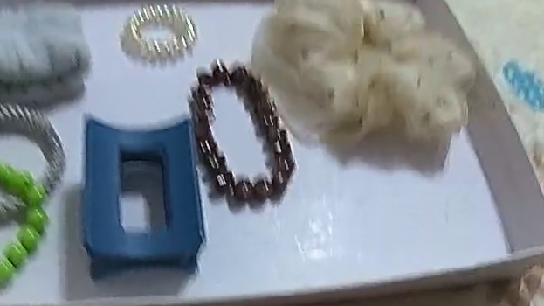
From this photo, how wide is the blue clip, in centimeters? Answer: 4.7cm or so.
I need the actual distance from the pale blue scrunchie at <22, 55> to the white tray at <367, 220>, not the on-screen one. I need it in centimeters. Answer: Estimated: 18.6cm.
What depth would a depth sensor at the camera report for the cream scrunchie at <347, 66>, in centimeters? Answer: 26.6cm from the camera.
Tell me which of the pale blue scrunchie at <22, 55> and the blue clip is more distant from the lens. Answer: The pale blue scrunchie.
